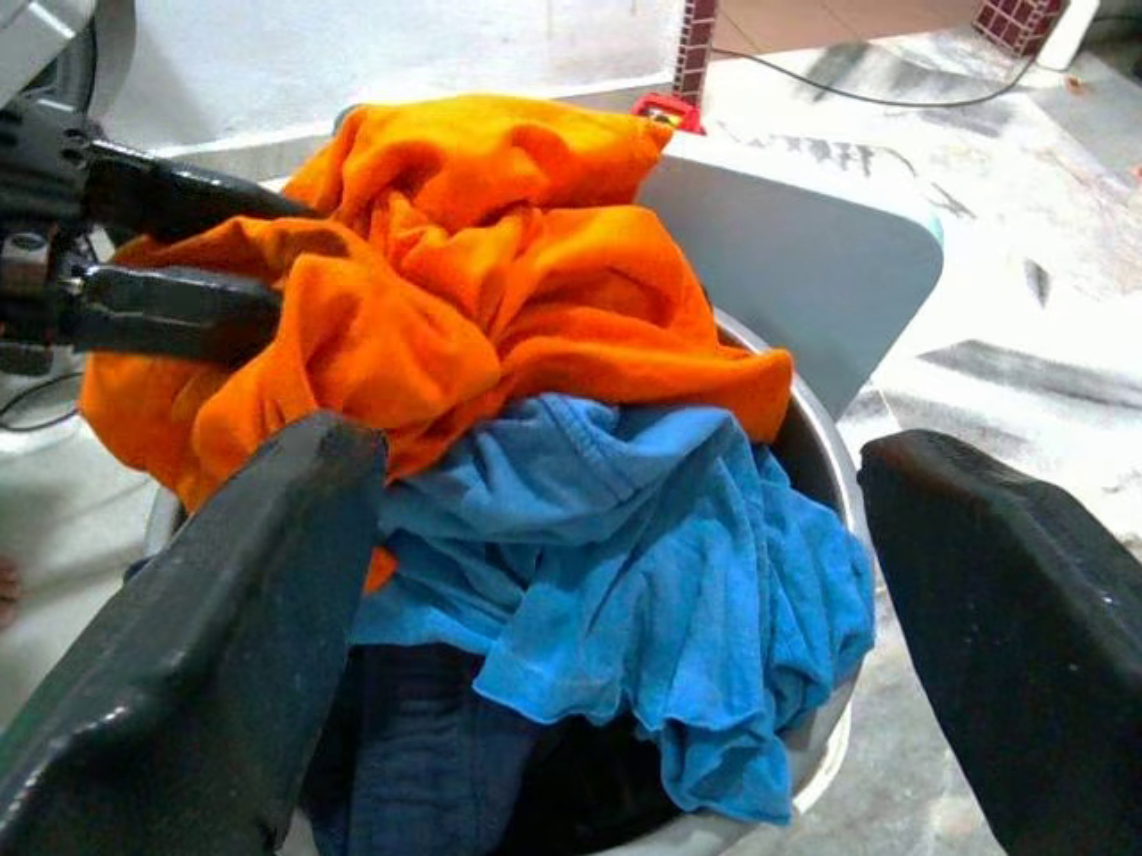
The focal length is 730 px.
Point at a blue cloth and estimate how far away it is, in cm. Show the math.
Position in the image: (628, 557)
Endpoints: (552, 721), (712, 408)
Apparent span = √((712 - 552)² + (721 - 408)²) = 352 px
Actual span ≈ 12.2 cm
Depth = focal length · actual span / apparent span = 730 · 12.2 / 352 = 25.3 cm
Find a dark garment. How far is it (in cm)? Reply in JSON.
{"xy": [418, 762], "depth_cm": 24.9}
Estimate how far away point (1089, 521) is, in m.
0.072
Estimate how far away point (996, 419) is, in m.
1.039
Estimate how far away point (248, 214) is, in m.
0.241
